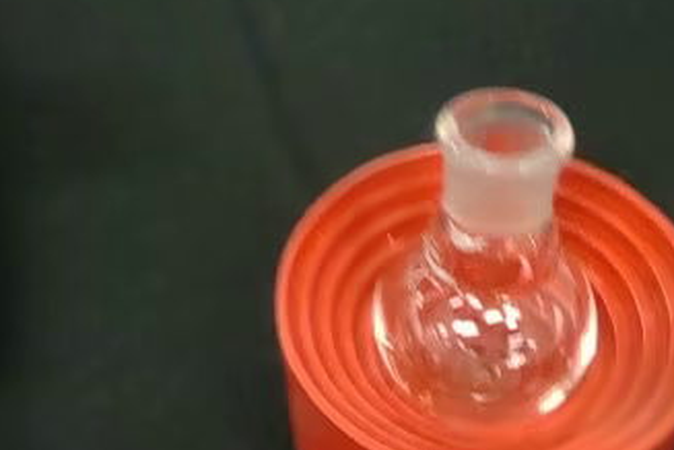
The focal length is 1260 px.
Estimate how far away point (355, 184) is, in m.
0.307
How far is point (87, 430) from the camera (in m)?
0.330
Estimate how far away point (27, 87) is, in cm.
41.7
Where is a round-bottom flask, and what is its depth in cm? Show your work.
Position in the image: (487, 271)
Edge pixels: (485, 91), (485, 424)
Span in pixels = 424 - 91 = 333 px
Actual span ≈ 7.5 cm
Depth = focal length * actual span / span in pixels = 1260 * 7.5 / 333 = 28.4 cm
